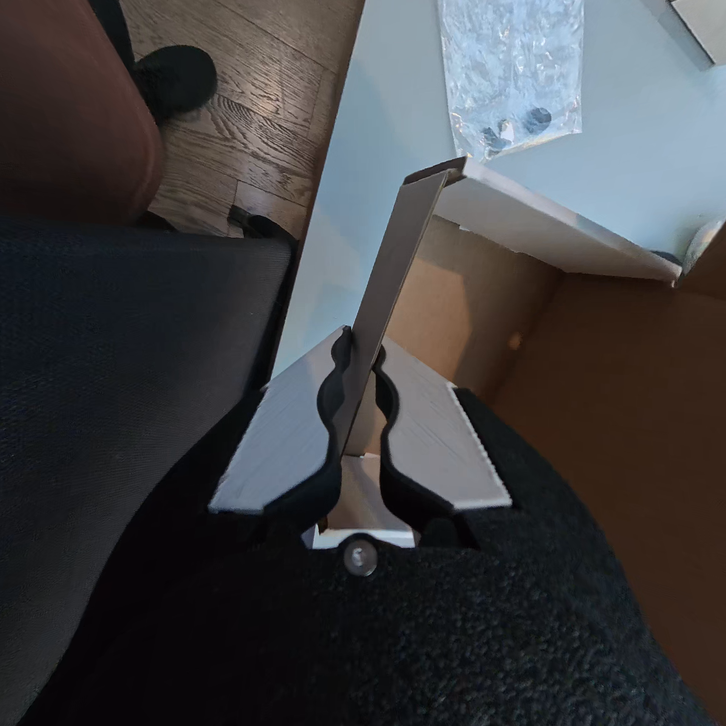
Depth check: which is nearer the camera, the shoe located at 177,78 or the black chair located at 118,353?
The black chair.

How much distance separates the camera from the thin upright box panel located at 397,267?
4.5 inches.

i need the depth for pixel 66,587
5.3 inches.

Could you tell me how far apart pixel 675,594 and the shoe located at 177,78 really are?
40.8 inches.

